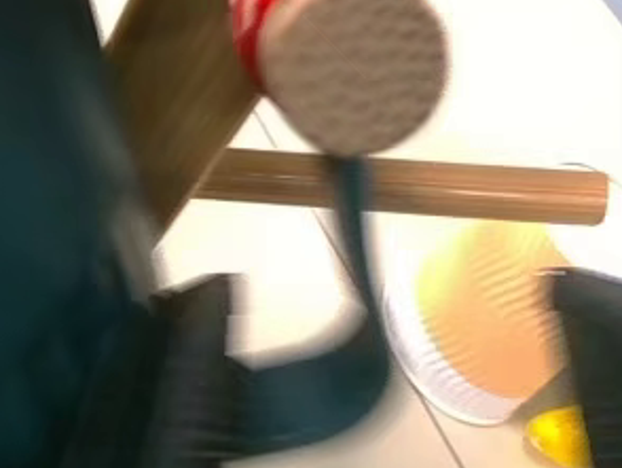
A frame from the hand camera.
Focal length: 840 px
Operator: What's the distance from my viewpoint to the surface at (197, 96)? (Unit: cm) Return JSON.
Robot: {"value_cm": 10.7}
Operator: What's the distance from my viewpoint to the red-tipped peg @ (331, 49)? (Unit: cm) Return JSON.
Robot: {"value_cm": 6.8}
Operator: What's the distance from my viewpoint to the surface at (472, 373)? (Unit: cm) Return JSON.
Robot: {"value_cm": 31.7}
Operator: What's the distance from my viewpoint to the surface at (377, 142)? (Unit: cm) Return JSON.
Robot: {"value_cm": 7.4}
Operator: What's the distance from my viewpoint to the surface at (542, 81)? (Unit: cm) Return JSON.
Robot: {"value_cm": 51.0}
